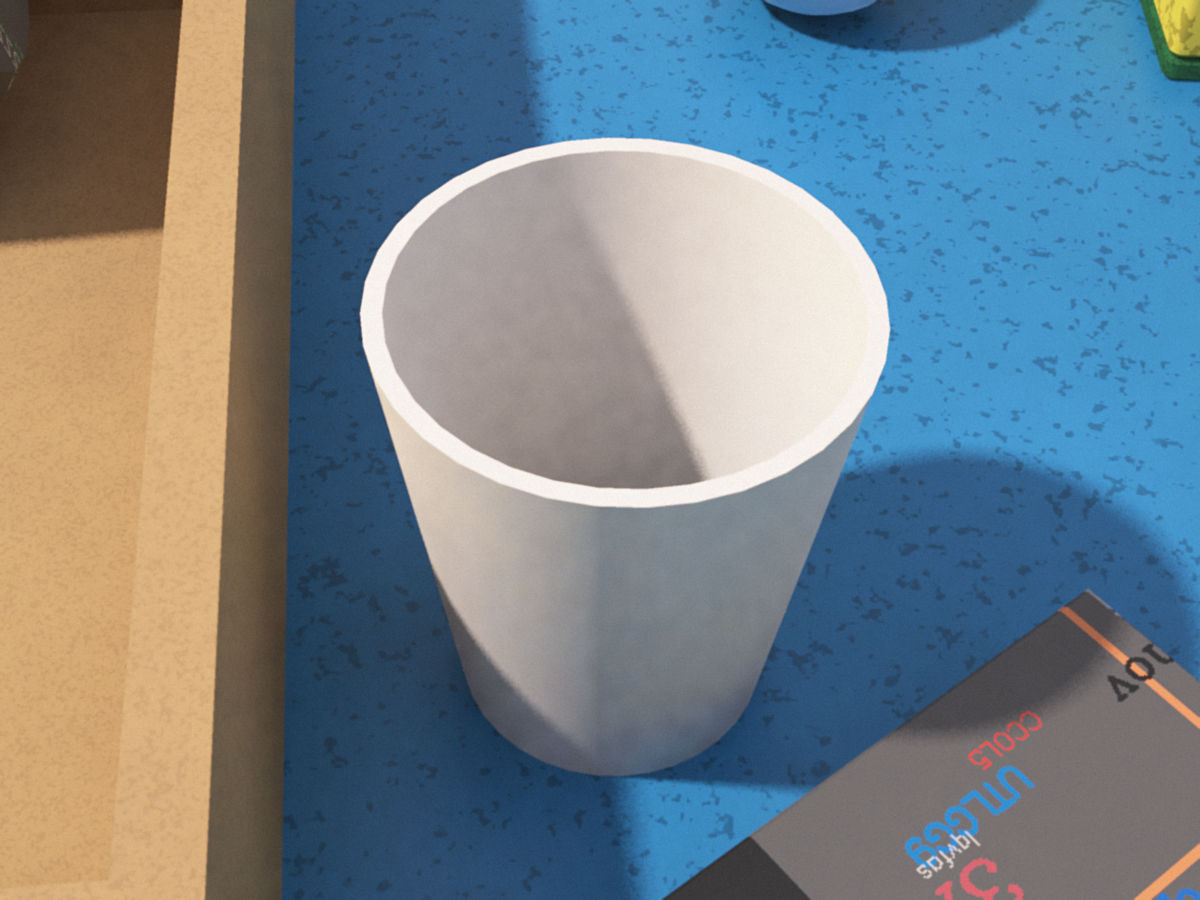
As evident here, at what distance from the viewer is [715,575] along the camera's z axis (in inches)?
10.18

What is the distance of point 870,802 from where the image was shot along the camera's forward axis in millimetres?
280

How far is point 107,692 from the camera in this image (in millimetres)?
315

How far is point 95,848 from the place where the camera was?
0.295 m

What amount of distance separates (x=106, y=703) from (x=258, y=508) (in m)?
0.048

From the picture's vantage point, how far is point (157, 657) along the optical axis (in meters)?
0.233

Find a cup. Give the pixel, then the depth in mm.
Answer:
(620, 382), 317 mm

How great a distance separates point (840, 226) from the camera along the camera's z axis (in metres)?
0.276

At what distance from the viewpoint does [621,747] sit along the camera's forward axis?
0.985 ft

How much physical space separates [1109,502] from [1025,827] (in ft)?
0.310

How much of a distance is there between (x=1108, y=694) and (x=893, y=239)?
138 millimetres

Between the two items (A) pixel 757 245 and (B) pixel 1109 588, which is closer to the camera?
(A) pixel 757 245

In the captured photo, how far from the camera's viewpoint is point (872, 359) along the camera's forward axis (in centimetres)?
25.8

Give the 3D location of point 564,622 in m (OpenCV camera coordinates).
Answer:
(-0.005, 0.025, 0.267)

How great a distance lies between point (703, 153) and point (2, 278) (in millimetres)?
171

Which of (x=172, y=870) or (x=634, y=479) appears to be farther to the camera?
(x=634, y=479)

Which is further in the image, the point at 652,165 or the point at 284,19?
the point at 284,19

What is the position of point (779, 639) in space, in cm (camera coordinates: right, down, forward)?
(3.2, 3.4, 32.9)
